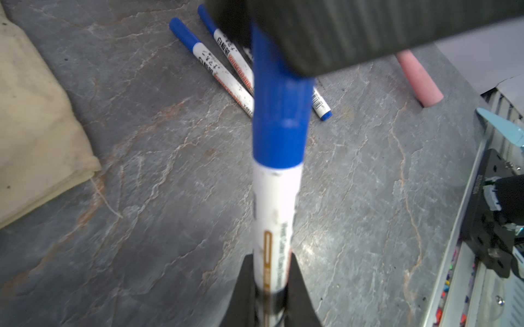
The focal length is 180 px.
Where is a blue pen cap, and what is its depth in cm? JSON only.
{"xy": [190, 40], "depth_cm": 18.3}
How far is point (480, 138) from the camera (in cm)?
32.8
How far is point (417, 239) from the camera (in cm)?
20.9
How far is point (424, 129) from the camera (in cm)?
28.1
